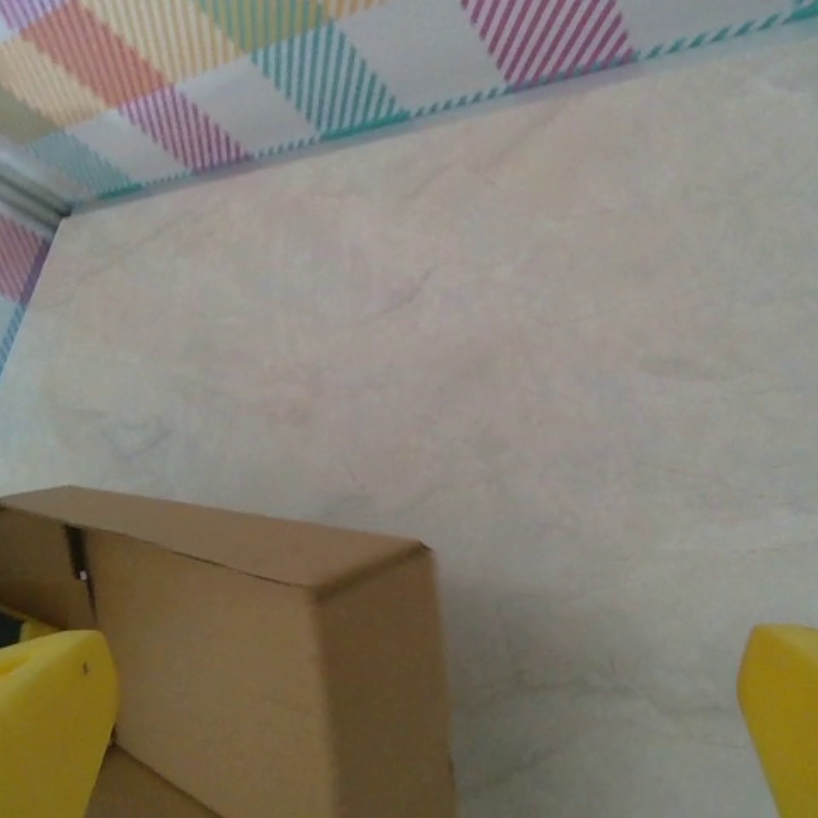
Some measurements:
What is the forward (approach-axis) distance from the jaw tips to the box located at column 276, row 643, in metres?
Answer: 0.070 m
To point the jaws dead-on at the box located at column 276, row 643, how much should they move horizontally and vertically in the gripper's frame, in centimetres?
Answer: 4.0 cm left and 6.7 cm down
